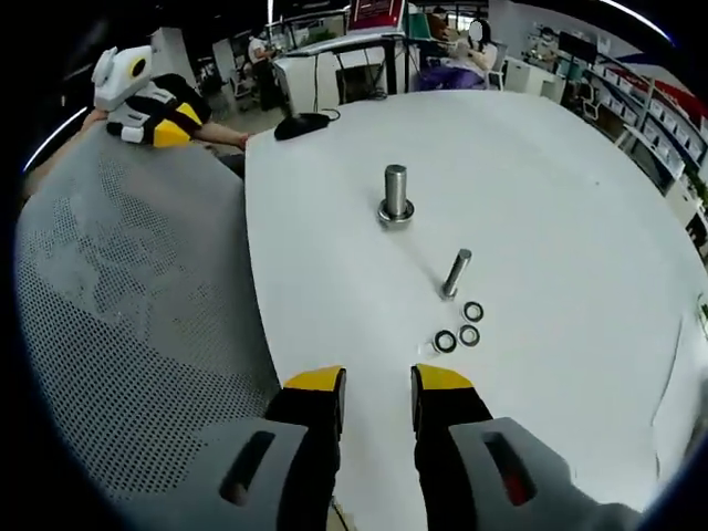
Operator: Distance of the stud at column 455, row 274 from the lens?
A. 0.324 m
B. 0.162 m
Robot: B
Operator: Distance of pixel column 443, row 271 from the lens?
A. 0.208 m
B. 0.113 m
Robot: A
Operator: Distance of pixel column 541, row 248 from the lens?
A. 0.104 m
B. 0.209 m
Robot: B
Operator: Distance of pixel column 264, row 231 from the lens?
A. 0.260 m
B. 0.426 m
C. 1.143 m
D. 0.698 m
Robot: A
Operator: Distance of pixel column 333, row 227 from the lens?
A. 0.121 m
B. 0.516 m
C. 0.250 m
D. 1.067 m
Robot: C
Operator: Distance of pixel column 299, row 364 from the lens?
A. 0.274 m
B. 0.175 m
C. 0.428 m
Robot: B
